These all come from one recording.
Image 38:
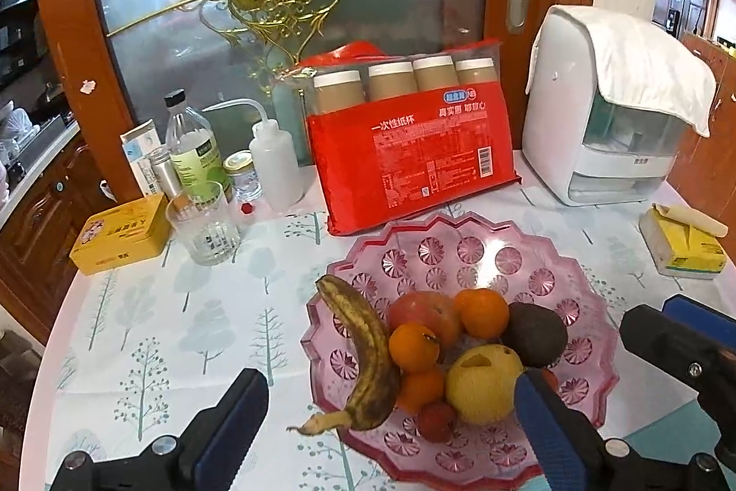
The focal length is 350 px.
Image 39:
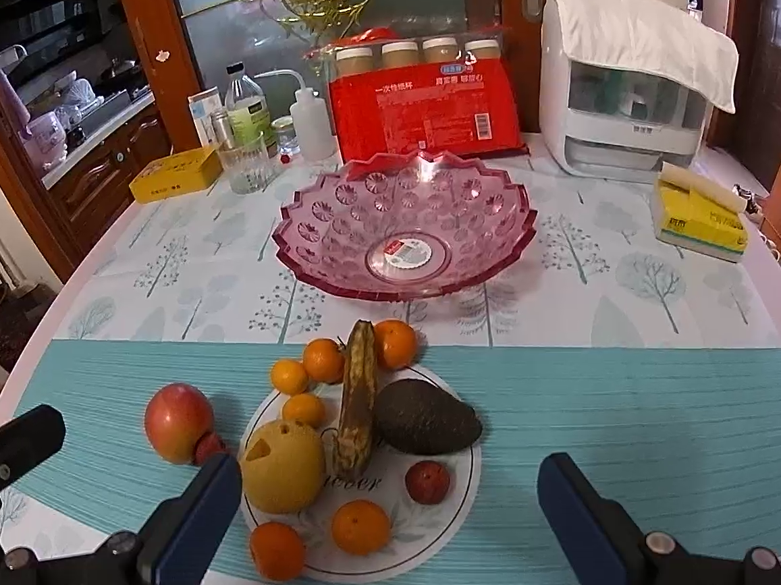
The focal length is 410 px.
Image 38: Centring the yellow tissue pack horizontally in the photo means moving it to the right.
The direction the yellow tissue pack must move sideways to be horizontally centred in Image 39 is left.
